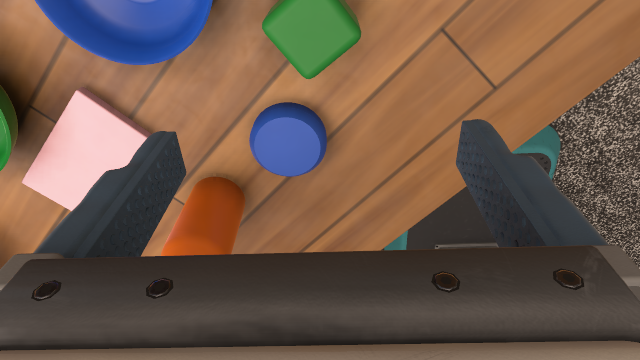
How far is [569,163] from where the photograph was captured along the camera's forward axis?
1.315m

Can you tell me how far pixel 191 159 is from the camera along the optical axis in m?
0.427

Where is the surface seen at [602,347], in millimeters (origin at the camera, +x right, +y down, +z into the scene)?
(41, 24, 58)

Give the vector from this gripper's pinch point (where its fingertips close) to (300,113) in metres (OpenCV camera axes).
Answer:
(-0.017, -0.049, 0.215)

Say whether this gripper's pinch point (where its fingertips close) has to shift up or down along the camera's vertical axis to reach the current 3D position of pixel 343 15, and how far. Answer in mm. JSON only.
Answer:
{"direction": "up", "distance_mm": 106}

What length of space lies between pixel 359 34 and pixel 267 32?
0.068m

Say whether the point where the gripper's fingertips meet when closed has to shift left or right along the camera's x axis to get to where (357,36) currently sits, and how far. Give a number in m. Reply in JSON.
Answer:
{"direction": "right", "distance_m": 0.029}

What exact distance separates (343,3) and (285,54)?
0.190 ft

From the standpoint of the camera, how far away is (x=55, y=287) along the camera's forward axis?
0.073 meters

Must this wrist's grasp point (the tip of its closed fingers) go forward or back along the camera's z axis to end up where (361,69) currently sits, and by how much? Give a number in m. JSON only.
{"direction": "forward", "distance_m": 0.209}

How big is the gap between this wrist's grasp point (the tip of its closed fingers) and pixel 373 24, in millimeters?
228

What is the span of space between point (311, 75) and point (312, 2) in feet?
0.175

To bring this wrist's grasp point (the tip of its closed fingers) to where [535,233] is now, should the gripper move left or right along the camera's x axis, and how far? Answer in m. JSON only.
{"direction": "right", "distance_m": 0.054}

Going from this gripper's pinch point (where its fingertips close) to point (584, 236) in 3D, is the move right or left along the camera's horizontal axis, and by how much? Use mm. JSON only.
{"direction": "right", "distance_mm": 63}

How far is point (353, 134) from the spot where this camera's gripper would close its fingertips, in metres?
0.249

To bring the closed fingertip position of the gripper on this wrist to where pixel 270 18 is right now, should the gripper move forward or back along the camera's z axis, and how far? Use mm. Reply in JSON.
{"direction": "forward", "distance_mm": 133}

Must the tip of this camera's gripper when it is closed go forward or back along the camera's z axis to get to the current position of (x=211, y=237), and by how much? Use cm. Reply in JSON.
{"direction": "forward", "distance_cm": 19.6}

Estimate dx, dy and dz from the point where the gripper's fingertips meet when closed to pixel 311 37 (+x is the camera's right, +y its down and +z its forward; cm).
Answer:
(-0.6, -9.3, 13.8)

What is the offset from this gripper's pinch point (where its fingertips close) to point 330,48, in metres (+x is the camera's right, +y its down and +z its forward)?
(0.009, -0.086, 0.142)

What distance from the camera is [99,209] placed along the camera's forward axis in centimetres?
11.5
